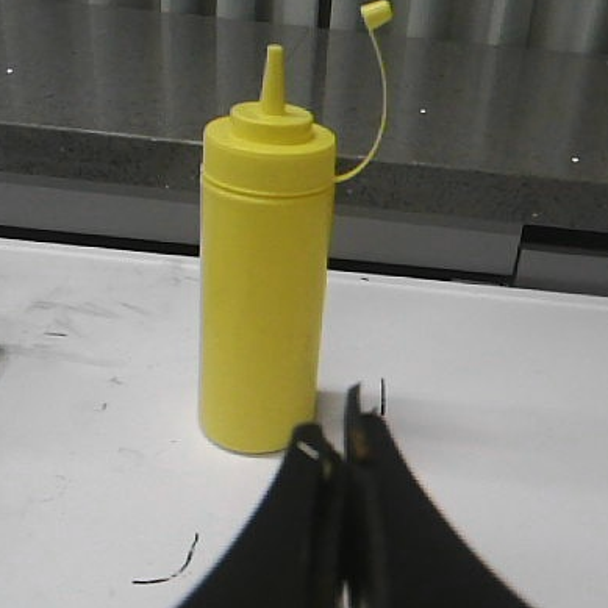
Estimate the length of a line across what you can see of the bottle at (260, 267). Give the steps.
Physical size ≈ 17.5 cm
Edges: (220, 444), (298, 106)
Size in the image = √((298 - 220)² + (444 - 106)²) = 347 px
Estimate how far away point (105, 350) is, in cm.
47.7
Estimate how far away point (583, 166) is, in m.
0.583
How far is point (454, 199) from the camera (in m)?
0.566
